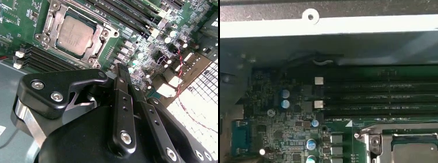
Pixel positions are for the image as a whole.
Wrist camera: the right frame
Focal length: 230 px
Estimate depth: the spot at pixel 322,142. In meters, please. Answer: 0.212 meters.
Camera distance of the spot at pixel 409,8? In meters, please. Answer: 0.068 meters.
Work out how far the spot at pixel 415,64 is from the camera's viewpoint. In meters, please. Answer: 0.210 meters.
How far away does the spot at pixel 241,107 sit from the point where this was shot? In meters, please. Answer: 0.190 meters.
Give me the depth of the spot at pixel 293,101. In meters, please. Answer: 0.214 meters.
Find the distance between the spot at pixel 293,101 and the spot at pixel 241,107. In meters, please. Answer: 0.048 meters.
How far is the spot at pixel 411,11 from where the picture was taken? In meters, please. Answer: 0.068 meters.
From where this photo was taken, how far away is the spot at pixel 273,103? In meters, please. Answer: 0.215 meters.
